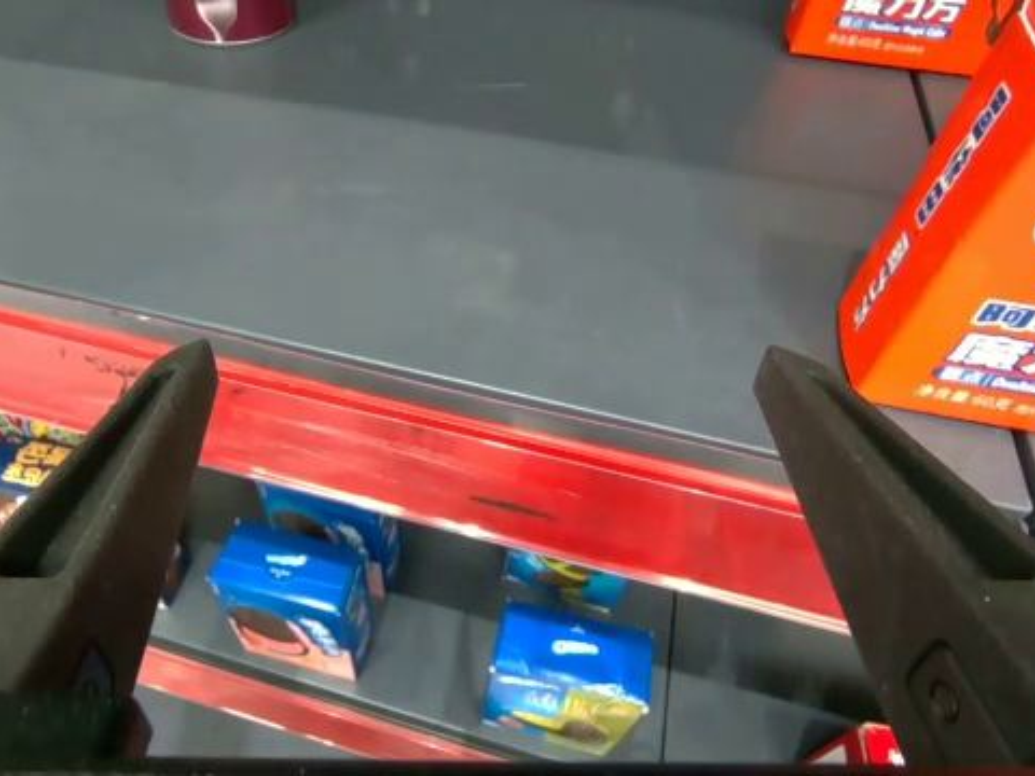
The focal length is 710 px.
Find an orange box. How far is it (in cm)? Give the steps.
Location: (988, 302)
Endpoints: (986, 63), (986, 421)
Size in pixels = 421 − 63 = 358 px
Real size ≈ 8.4 cm
Depth = focal length × real size / size in pixels = 710 × 8.4 / 358 = 16.7 cm
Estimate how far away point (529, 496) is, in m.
0.182
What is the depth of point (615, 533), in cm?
18.2
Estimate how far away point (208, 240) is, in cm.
21.8
